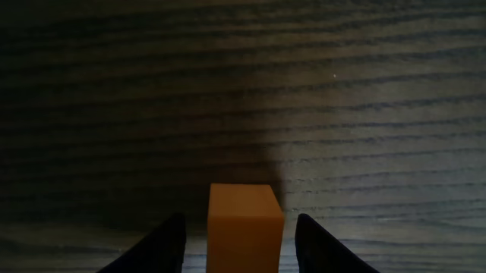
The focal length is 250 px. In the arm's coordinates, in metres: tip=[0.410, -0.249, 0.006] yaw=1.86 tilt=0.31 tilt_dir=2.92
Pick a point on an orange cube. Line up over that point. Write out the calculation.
Orange cube: at (244, 216)
Spot straight below the gripper: (238, 228)
Offset right in the image ≈ 0.001 m
Offset up in the image ≈ 0.013 m
Image right, in the arm's axes = (cos(yaw), sin(yaw)) = (cos(1.86), sin(1.86)) = (-0.285, 0.958)
Image up, in the arm's axes = (-sin(yaw), cos(yaw)) = (-0.958, -0.285)
Move = offset right · image right + offset up · image up = 0.001 · (-0.285, 0.958) + 0.013 · (-0.958, -0.285) = (-0.013, -0.003) m
Goal = tip + move = (0.410, -0.249) + (-0.013, -0.003) = (0.397, -0.252) m
Distance to move = √((-0.013)² + (-0.003)²) = 0.013 m
Already lined up (within 0.02 m)? 0.013 < 0.02, so yes
